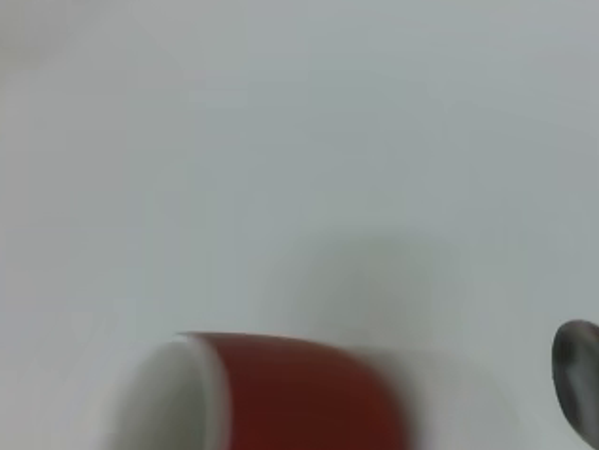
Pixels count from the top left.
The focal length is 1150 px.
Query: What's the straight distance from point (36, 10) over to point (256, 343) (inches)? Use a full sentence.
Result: The distance from point (36, 10) to point (256, 343) is 17.6 inches.
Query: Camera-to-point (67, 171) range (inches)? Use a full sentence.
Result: Point (67, 171) has a depth from the camera of 27.2 inches.
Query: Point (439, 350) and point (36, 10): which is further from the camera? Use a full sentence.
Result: Comparing point (439, 350) with point (36, 10), the object at greater depth is point (36, 10).
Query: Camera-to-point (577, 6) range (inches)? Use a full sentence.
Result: The camera depth at point (577, 6) is 16.0 inches.
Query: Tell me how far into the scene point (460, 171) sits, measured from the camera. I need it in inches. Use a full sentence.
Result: The distance between the camera and point (460, 171) comes out to 17.0 inches.
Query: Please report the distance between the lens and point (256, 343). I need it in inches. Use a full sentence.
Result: Point (256, 343) lies at roughly 15.9 inches from the camera.
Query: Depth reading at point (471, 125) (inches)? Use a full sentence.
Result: The picture puts point (471, 125) at a depth of 17.0 inches.
